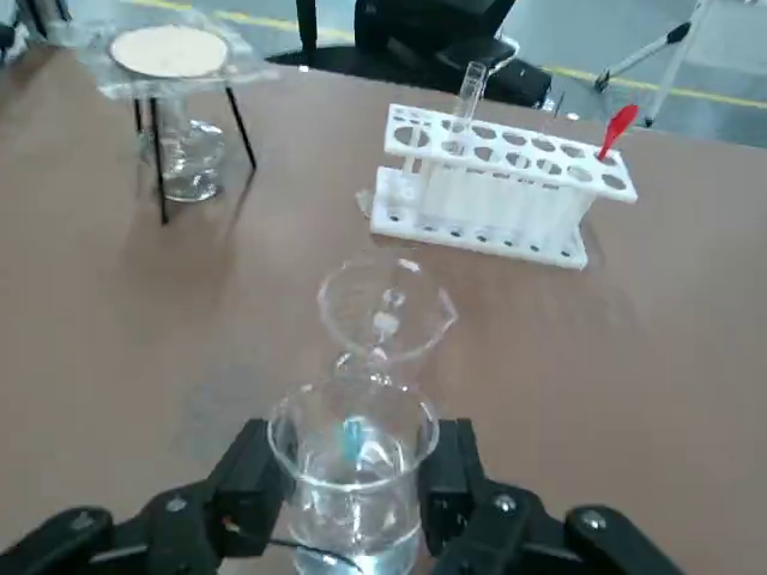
### Teleop here, how wide is the white holed rack @ column 478, row 227 so I can set the jaws?
A: 63.8 centimeters
B: 20.5 centimeters
C: 36.2 centimeters
D: 11.7 centimeters
D

### Figure out the length of the white holed rack @ column 478, row 227.
A: 21.3 centimeters
B: 31.0 centimeters
A

### Is the round-topped stand @ column 167, row 54 nearer the camera than the white holed rack @ column 478, row 227, or is it the reverse?
A: the round-topped stand
B: the white holed rack
A

### Straight-line distance, the white holed rack @ column 478, row 227 to the round-topped stand @ column 167, row 54?
A: 30.8 centimeters
B: 16.6 centimeters
C: 57.3 centimeters
D: 8.9 centimeters
A

